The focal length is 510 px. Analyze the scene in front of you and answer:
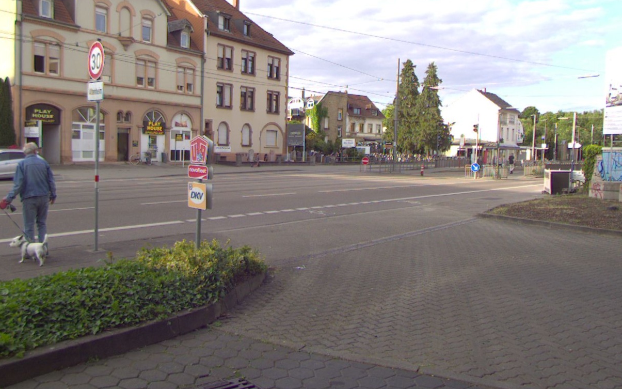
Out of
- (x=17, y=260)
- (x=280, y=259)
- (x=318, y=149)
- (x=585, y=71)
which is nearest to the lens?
(x=17, y=260)

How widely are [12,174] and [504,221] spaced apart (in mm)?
10704

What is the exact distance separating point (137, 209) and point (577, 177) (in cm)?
2026

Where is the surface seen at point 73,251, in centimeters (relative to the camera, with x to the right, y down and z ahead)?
(-376, 88, 777)

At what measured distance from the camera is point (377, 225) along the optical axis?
1208 cm

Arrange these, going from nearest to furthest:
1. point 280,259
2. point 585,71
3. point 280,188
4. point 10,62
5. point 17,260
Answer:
point 17,260, point 280,259, point 280,188, point 10,62, point 585,71

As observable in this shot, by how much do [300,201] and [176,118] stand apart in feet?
92.3

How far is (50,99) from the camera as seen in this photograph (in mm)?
32713

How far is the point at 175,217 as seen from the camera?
12.3 meters

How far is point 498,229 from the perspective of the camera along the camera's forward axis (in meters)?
11.5

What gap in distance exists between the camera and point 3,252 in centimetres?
745

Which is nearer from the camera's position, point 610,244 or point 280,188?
point 610,244

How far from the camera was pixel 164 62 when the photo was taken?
40.3 m

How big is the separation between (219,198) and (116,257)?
8.80 m

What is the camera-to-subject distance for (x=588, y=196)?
1760cm

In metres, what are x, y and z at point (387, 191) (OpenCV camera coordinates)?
(3.11, -0.12, 21.40)

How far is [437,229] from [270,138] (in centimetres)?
4166

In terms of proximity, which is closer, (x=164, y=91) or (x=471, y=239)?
(x=471, y=239)

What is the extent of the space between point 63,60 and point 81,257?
101 feet

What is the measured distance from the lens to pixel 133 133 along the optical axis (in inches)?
1509

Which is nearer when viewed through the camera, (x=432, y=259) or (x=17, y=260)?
(x=17, y=260)

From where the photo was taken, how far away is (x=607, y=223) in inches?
434

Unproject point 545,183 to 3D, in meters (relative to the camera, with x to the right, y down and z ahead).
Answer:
(10.19, -0.48, 23.33)
